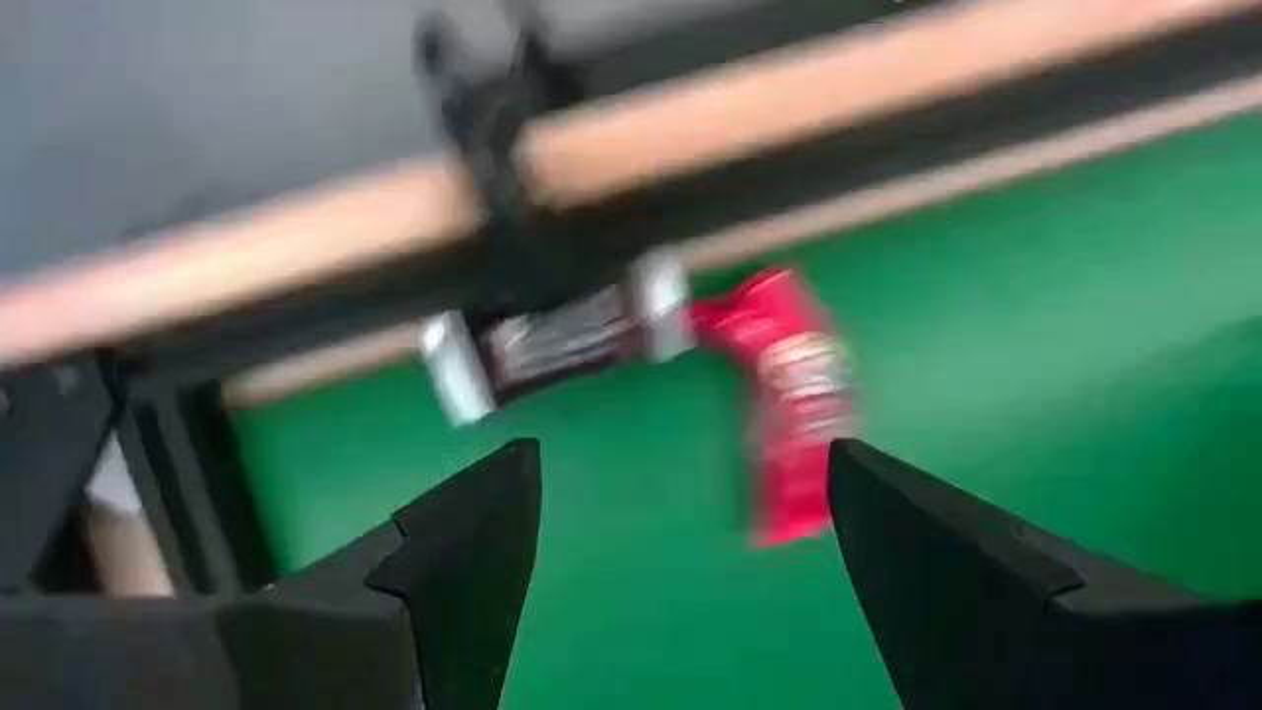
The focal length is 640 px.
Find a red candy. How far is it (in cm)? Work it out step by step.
Location: (764, 324)
Edge pixels: (752, 279), (823, 527)
Size in the image = √((823 − 752)² + (527 − 279)²) = 258 px
Actual size ≈ 7.7 cm
Distance from the camera = focal length × actual size ÷ size in the image = 640 × 7.7 ÷ 258 = 19.1 cm
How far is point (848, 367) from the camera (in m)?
0.205
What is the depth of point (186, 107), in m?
0.202
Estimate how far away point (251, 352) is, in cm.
18.7
